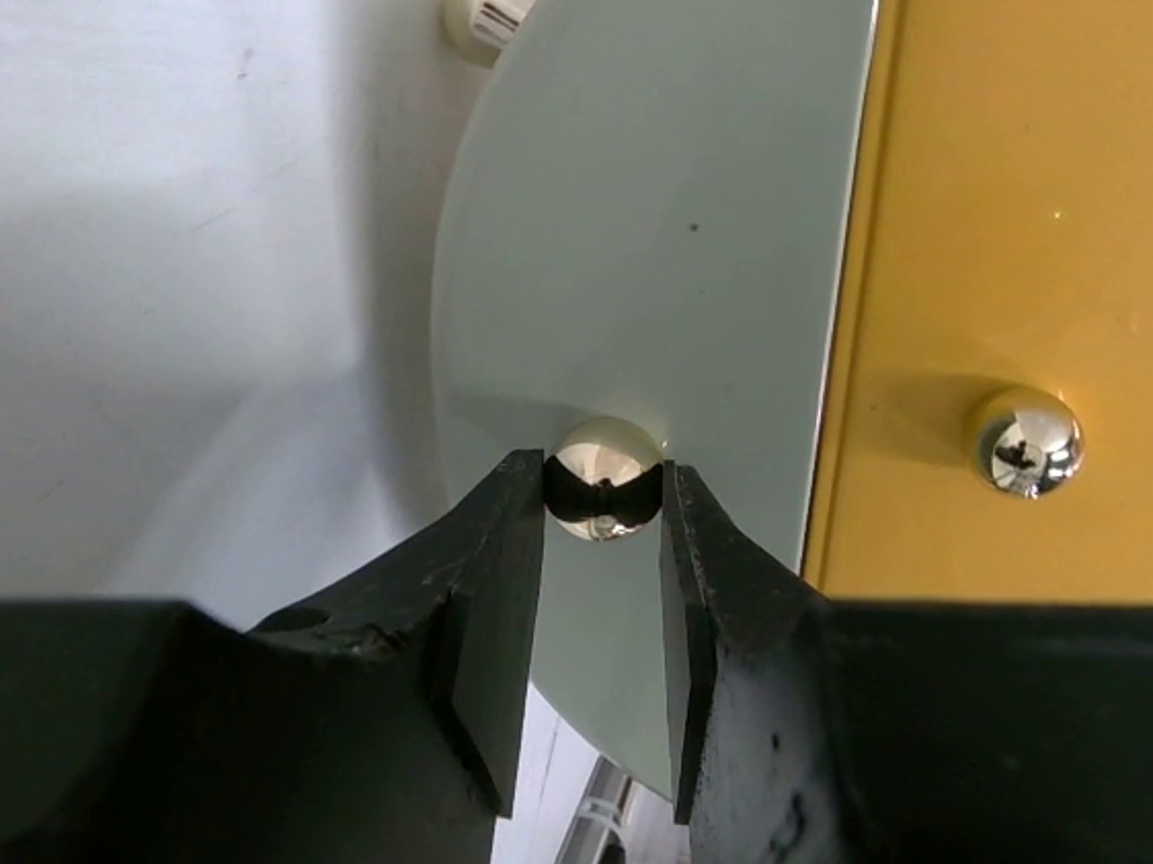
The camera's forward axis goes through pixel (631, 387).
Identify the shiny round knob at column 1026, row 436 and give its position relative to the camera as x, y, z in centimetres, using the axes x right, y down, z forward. 7.8, 1.0, 15.9
